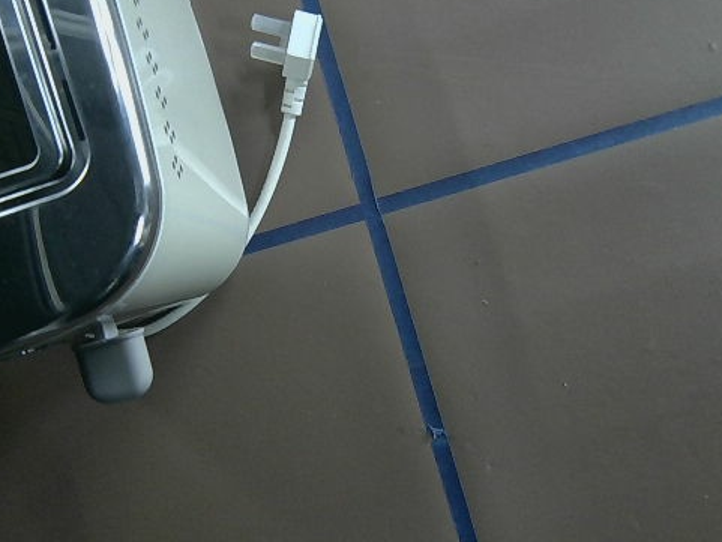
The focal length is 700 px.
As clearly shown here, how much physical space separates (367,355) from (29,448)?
20.7 cm

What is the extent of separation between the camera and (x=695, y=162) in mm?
391

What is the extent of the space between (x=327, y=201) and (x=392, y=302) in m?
0.068

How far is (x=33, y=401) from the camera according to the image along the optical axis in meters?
0.406

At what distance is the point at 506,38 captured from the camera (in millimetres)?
393

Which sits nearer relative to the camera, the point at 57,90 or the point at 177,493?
the point at 57,90

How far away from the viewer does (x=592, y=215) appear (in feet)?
1.291

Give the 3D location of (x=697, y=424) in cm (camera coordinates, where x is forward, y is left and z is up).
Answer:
(39.4, -18.6, -8.5)

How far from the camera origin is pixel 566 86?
1.287 feet

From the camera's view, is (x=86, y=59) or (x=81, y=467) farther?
(x=81, y=467)

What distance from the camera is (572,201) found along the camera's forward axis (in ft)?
1.291

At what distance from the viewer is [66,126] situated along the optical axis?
225 mm

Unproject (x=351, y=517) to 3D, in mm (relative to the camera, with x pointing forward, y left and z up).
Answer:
(401, 5, -141)

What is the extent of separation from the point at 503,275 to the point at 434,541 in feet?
0.510

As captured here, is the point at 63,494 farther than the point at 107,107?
Yes

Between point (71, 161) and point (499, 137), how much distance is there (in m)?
0.246

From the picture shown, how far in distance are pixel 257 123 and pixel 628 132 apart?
0.208 meters

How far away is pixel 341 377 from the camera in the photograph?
40.0 cm

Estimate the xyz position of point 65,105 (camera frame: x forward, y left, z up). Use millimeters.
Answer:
(226, 98, 55)

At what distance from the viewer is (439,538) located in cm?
39.9

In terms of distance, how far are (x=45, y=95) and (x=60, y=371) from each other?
227 millimetres
